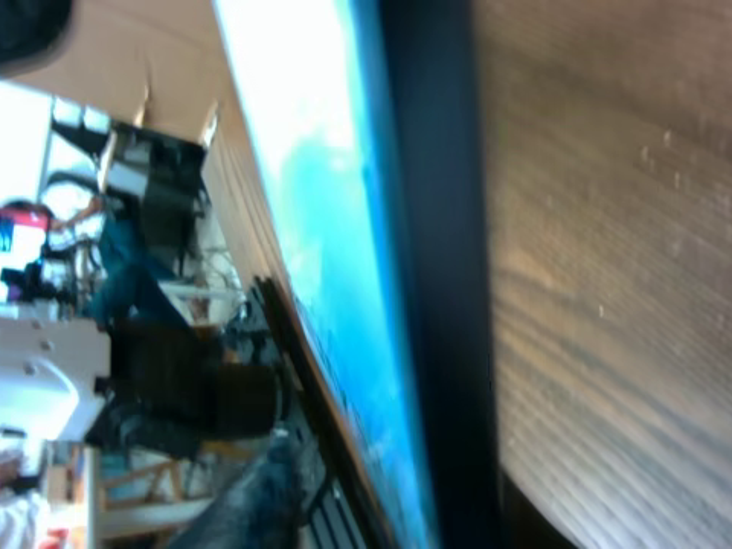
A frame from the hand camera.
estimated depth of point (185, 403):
35 cm
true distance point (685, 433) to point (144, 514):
212 cm
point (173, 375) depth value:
36 cm
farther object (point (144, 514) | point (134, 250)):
Point (134, 250)
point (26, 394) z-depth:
29 cm
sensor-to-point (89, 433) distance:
32 cm
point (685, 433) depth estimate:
19 cm
